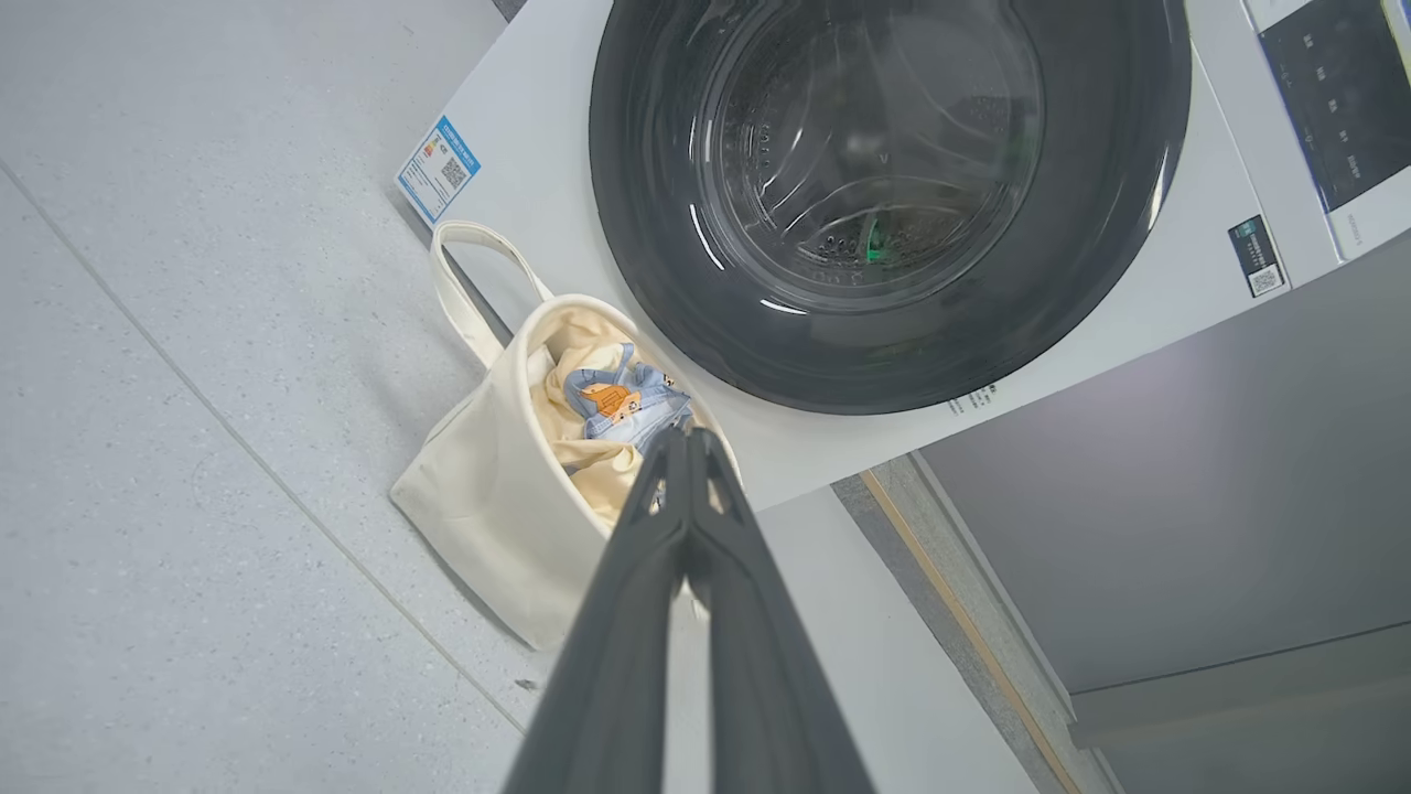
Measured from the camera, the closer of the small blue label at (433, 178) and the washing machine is the washing machine.
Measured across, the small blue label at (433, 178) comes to 0.070 m.
